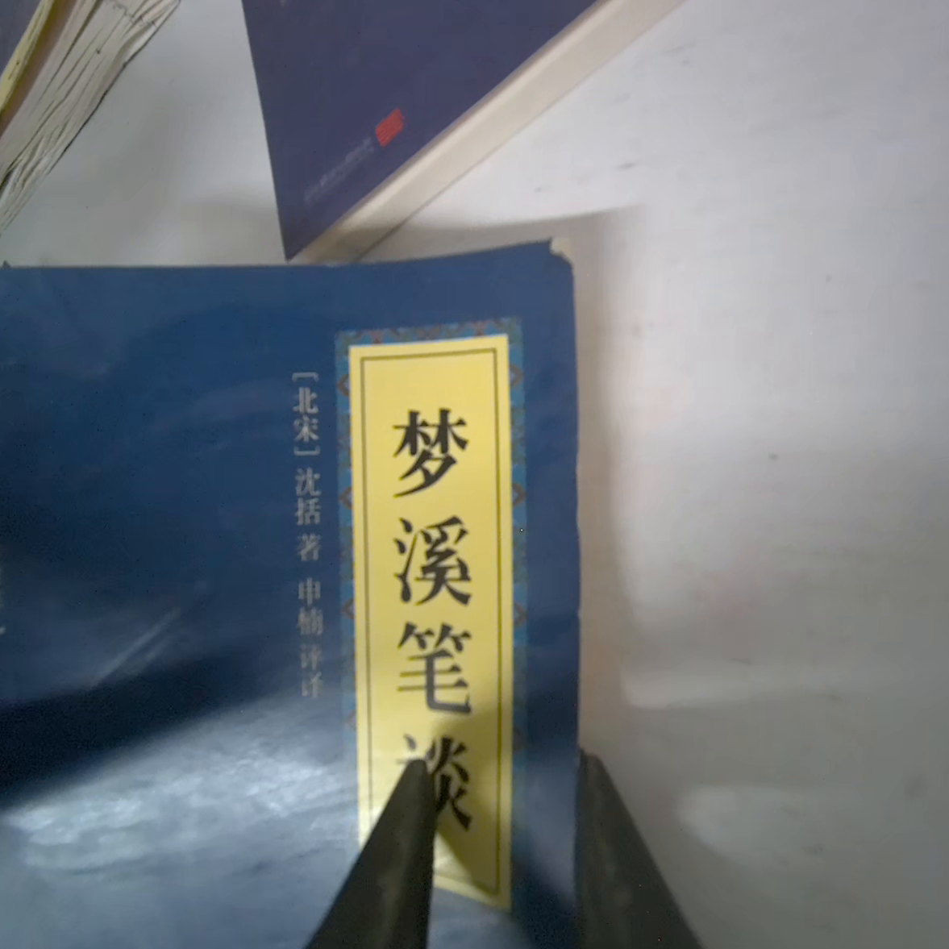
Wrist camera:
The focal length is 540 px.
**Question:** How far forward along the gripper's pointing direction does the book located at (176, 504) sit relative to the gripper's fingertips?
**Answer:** Approx. 1.3 in.

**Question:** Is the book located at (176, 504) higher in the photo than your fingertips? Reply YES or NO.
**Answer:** YES.

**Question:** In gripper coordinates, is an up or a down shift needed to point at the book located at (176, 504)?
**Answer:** Up.

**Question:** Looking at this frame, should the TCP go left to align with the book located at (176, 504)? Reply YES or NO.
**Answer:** YES

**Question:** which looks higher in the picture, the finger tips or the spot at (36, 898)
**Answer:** The finger tips.

